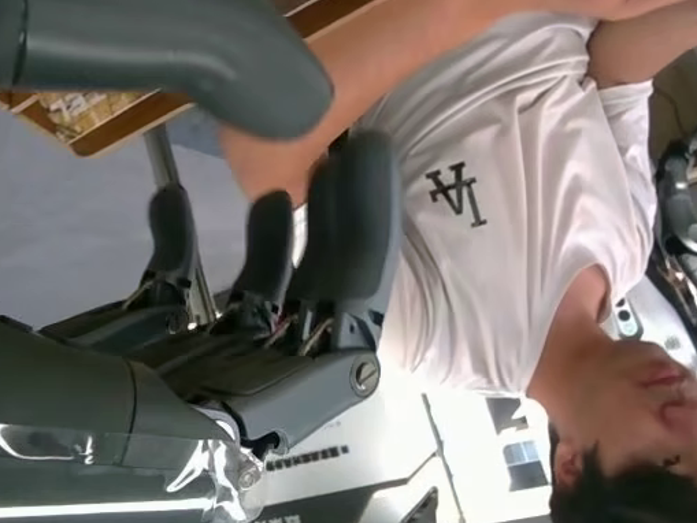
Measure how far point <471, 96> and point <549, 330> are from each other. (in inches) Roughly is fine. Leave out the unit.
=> 10
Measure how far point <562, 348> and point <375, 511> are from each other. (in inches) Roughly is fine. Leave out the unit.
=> 182
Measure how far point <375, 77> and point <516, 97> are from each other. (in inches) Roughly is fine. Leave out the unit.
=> 9
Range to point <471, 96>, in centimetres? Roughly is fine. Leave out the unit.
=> 57
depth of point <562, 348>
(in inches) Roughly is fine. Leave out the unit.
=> 24
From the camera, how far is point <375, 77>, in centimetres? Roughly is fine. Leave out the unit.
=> 40
